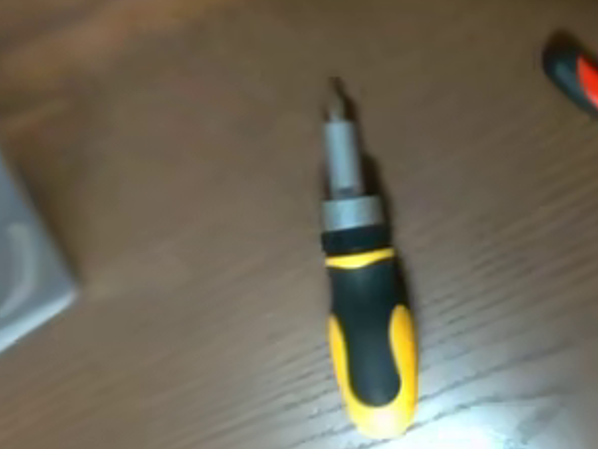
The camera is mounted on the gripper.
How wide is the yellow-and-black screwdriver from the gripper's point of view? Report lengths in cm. 2.5 cm
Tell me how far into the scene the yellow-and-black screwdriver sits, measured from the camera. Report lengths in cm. 21.7 cm
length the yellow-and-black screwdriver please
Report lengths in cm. 11.6 cm
